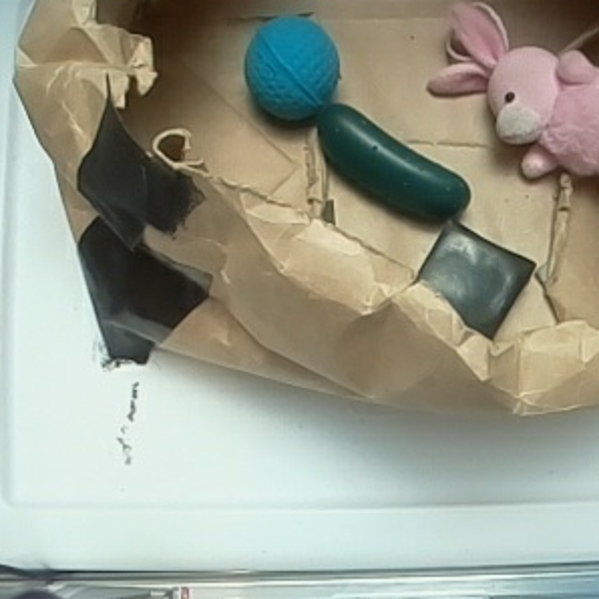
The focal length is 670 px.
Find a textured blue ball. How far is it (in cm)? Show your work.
Location: (290, 69)
Edge pixels: (291, 17), (291, 123)
Size in pixels = 123 - 17 = 106 px
Physical size ≈ 4.2 cm
Distance = focal length · physical size / size in pixels = 670 · 4.2 / 106 = 26.5 cm
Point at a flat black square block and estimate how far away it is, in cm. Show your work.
Location: (477, 274)
Edge pixels: (431, 254), (514, 302)
Size in pixels = √((514 - 431)² + (302 - 254)²) = 96 px
Physical size ≈ 4.0 cm
Distance = focal length · physical size / size in pixels = 670 · 4.0 / 96 = 27.9 cm
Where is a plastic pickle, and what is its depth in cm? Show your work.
Location: (392, 161)
Edge pixels: (315, 124), (459, 216)
Size in pixels = √((459 - 315)² + (216 - 124)²) = 171 px
Physical size ≈ 7.3 cm
Distance = focal length · physical size / size in pixels = 670 · 7.3 / 171 = 28.6 cm
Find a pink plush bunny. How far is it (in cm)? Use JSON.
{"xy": [557, 109], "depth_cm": 26.8}
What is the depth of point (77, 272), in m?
0.299
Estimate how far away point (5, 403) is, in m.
0.294
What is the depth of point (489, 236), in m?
0.296
